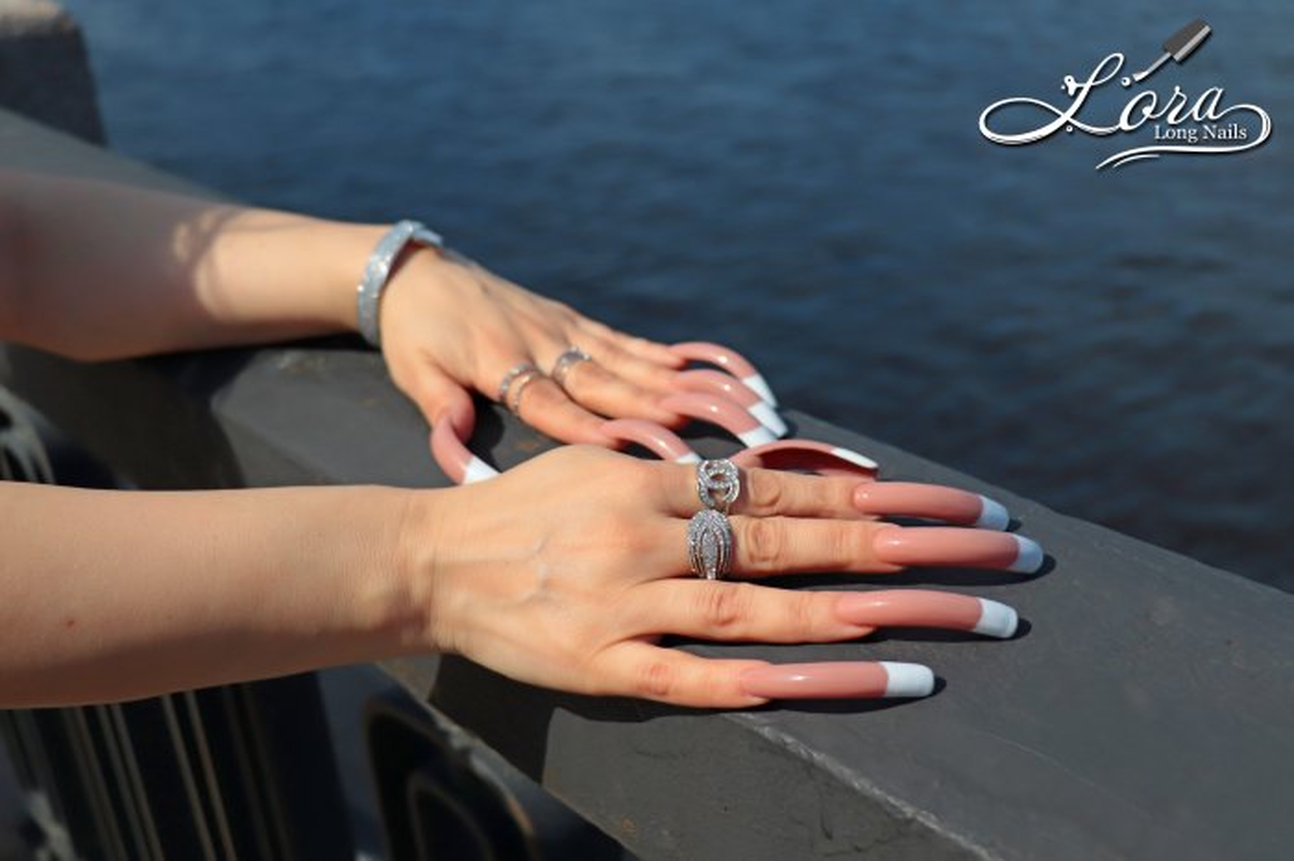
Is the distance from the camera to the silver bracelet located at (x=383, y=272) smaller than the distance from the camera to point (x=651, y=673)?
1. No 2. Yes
1. No
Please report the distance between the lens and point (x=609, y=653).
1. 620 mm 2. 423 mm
1. 620 mm
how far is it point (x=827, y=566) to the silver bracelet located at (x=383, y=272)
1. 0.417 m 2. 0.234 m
2. 0.234 m
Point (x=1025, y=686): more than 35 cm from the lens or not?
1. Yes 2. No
1. Yes
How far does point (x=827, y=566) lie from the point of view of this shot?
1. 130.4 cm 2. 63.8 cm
2. 63.8 cm
